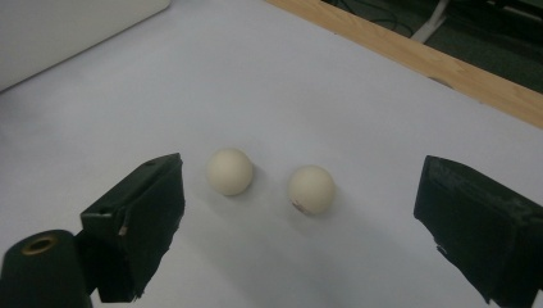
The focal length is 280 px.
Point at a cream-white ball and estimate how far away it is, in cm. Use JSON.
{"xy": [228, 172], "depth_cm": 22.1}
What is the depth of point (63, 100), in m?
0.302
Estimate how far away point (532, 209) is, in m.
0.061
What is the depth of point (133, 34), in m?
0.372
